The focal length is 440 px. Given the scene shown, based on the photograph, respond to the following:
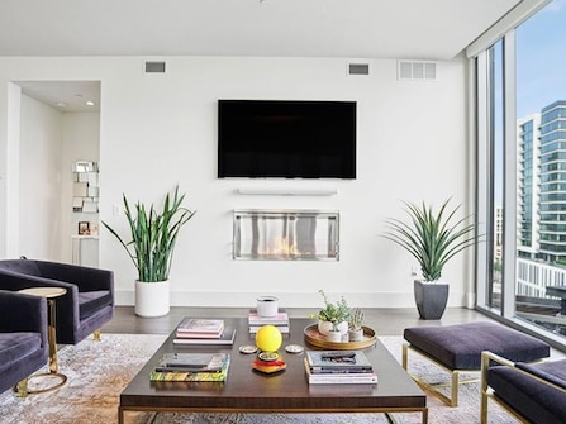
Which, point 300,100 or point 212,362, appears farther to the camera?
point 300,100

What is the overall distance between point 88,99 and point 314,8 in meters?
3.50

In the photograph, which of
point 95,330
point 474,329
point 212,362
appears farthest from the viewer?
point 95,330

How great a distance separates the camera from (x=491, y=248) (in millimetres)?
4748

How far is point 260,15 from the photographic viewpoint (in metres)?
3.89

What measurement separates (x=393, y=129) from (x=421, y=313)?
6.75ft

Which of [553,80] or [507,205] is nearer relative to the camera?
[553,80]

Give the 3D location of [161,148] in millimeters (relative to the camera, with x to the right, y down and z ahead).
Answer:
(-1383, -718, 4917)

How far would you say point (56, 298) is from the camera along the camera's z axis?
9.56 ft

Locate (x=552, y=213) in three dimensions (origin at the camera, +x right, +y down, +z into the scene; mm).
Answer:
(2239, 12, 3668)

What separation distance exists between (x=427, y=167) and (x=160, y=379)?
4062mm

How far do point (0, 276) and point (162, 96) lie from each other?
8.55 feet

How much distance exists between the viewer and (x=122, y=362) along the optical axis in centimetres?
302

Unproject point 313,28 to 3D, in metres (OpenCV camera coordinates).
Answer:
(0.29, -1.74, 4.15)

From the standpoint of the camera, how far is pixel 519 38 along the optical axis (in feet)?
13.9

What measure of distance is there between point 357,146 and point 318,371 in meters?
3.52

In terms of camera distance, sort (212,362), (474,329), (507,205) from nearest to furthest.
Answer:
1. (212,362)
2. (474,329)
3. (507,205)

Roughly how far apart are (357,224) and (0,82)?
4380 millimetres

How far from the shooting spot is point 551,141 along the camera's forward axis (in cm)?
370

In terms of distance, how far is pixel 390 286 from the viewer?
197 inches

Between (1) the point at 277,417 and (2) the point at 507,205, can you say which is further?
(2) the point at 507,205

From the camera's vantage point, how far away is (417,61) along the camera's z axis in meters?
5.00

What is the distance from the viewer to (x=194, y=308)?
190 inches
